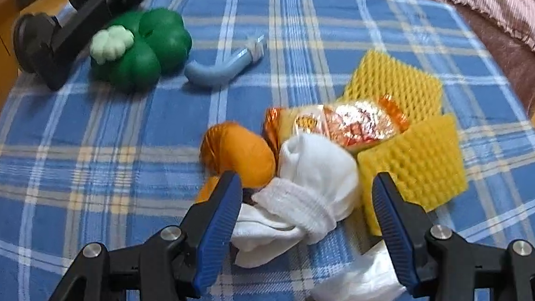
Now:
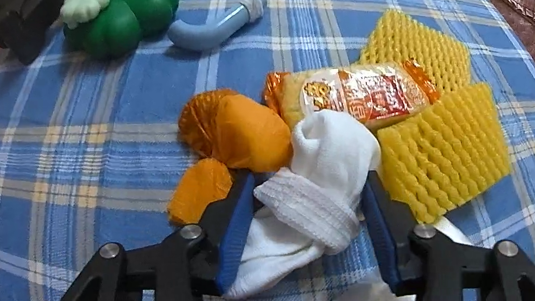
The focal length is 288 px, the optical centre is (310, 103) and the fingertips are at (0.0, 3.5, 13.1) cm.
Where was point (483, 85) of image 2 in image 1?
[448, 115]
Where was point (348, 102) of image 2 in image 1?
[331, 133]
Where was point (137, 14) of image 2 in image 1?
[157, 54]
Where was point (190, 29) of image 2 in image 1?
[203, 69]
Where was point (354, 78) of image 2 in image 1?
[336, 112]
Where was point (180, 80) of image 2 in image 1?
[195, 112]
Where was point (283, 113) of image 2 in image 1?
[279, 142]
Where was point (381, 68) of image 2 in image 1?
[359, 104]
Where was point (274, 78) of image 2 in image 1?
[272, 112]
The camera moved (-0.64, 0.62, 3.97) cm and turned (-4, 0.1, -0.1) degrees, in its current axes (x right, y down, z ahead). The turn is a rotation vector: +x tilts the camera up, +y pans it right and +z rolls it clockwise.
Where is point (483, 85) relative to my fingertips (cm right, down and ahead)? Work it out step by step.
Match in image 1: (448, 115)
Lens distortion: too large to triangulate
Depth ≈ 14.3 cm
Right of the camera ≈ 9.9 cm
Down from the camera ≈ -1.1 cm
Offset = (right, down, depth) - fingertips = (9.9, -1.1, 14.3) - (0.0, 3.5, 13.1) = (9.9, -4.6, 1.2) cm
Between the fingers? no
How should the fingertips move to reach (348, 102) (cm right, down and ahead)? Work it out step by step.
Match in image 1: (331, 133)
Lens distortion: small
With the camera's turn undone = (331, 133) rotated by (4, -0.1, 0.1) degrees = (330, 113)
Parallax in x = 330 - 348 = -18 px
Pixels from centre = 330 - 310 = 20 px
Depth = (focal length · move right - pixels from centre · move ahead) / parallax = (288 · (-0.64) - 20 · 3.97) / (-18) = (-184.32 - 79.4) / (-18) = -263.72 / (-18) = 14.7 cm
Right of the camera = (x - centre x) · depth / focal length = (348 - 310) · 14.7 / 288 = 1.9 cm
Down from the camera = (y - centre y) · depth / focal length = (102 - 103) · 14.7 / 288 = -0.1 cm
Offset = (right, down, depth) - fingertips = (1.9, -0.1, 14.7) - (0.0, 3.5, 13.1) = (1.9, -3.6, 1.6) cm
Between the fingers? no
